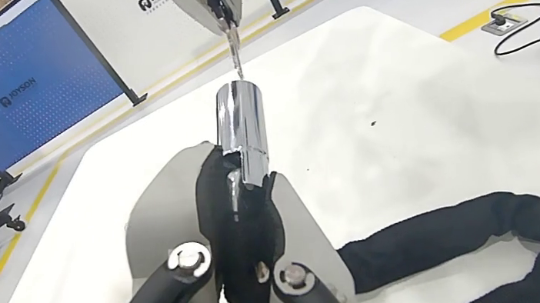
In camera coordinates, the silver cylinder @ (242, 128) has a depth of 13cm.
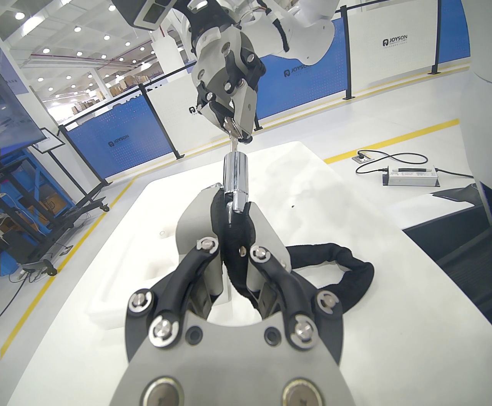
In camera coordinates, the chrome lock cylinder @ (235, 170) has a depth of 13cm.
